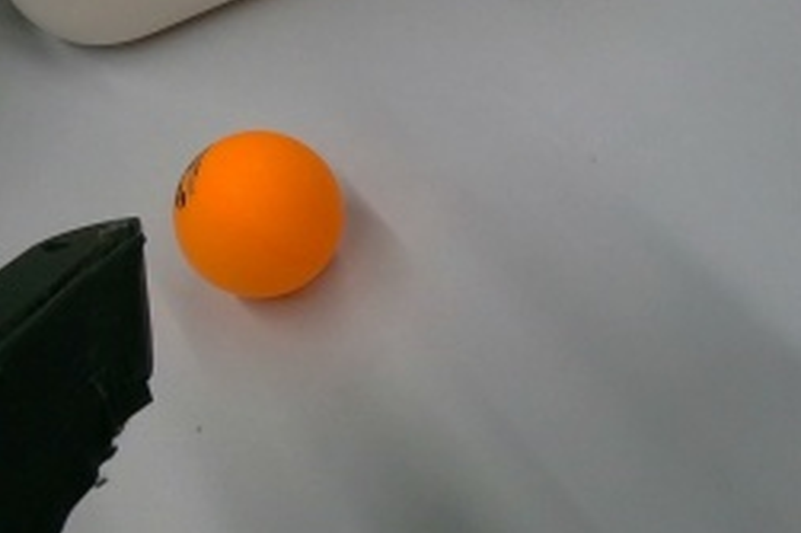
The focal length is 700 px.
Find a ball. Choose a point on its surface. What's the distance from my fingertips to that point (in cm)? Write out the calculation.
Where the fingertips would meet: at (471, 228), depth: about 11.2 cm
Ball: at (260, 196), depth: about 15.4 cm
Forward = object depth - fingertip depth = 15.4 - 11.2 = 4.2 cm
Right of the fingertips: about -4.4 cm
Down from the fingertips: about -0.5 cm
Total distance = sqrt(forward^2 + right^2 + down^2) = sqrt(4.2^2 + (-4.4)^2 + (-0.5)^2) = 6.1 cm
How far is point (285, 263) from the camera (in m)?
0.158
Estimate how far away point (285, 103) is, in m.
0.223
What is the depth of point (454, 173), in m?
0.201
